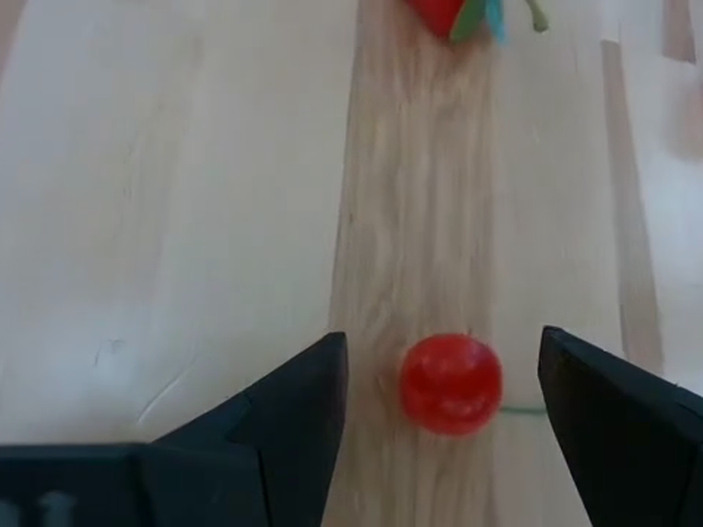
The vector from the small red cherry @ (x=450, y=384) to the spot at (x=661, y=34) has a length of one hundred sixty-six millimetres.
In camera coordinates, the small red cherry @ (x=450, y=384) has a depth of one hundred eight millimetres.
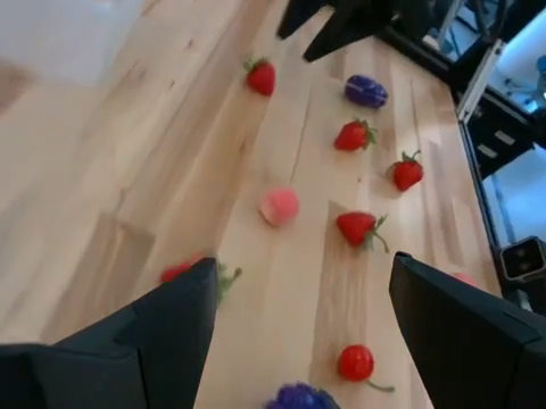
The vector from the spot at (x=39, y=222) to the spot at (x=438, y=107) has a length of six hundred ten millimetres.
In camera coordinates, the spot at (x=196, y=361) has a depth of eighty-four millimetres.
